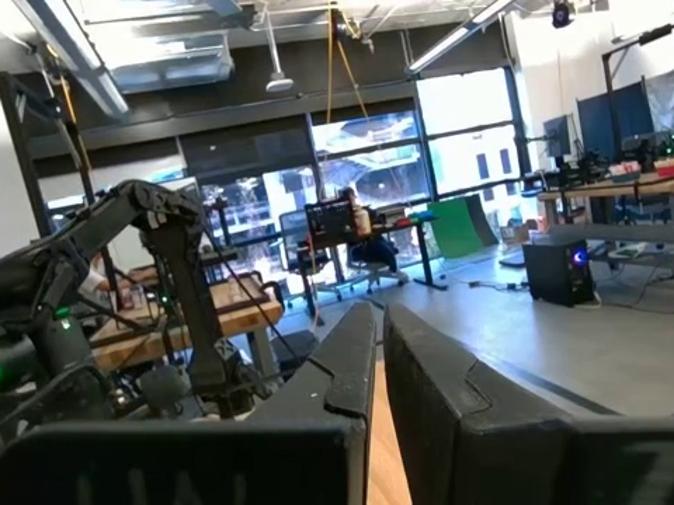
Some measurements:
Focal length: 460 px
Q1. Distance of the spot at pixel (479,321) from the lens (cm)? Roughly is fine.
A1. 345 centimetres

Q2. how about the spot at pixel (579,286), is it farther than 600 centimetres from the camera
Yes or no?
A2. No

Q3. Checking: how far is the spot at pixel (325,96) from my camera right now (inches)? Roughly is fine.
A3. 196 inches

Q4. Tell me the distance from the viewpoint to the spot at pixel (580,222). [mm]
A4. 3704 millimetres

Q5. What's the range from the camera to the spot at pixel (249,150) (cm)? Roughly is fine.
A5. 489 centimetres

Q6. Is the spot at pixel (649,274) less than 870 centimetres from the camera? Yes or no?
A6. Yes

